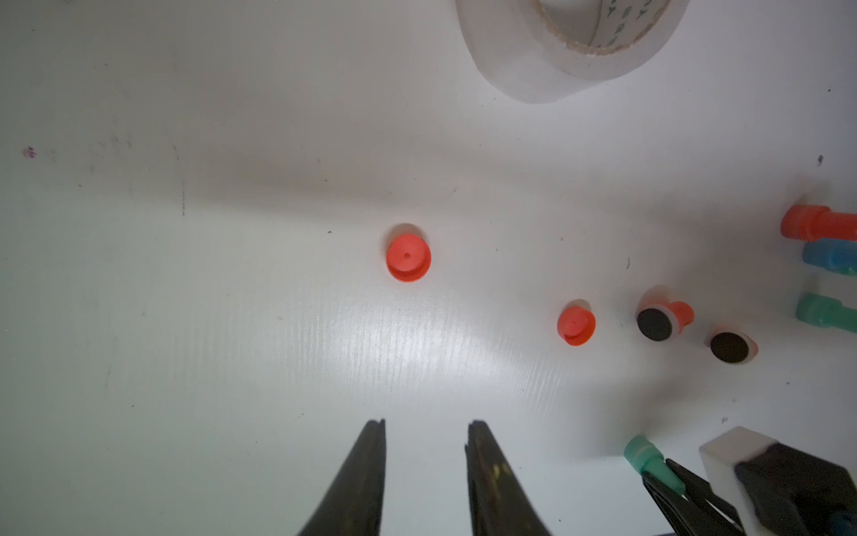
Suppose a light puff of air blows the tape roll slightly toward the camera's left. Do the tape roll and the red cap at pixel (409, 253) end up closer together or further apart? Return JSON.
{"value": "closer together"}
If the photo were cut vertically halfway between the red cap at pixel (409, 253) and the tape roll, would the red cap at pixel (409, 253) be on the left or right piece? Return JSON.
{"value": "left"}
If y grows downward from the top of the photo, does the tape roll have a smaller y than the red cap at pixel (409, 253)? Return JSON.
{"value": "yes"}
